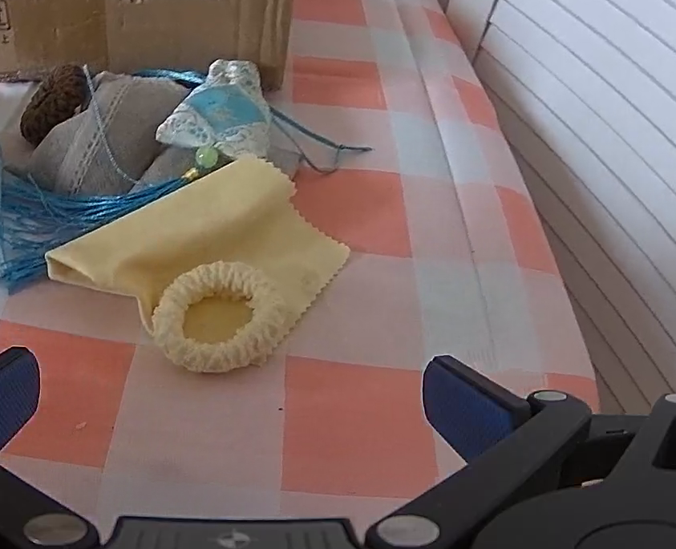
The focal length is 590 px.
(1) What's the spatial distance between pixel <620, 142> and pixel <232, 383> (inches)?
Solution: 12.4
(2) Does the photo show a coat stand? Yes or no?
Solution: no
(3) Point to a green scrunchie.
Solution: green scrunchie not visible
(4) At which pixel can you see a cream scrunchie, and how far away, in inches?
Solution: <220, 316>, 8.5 inches
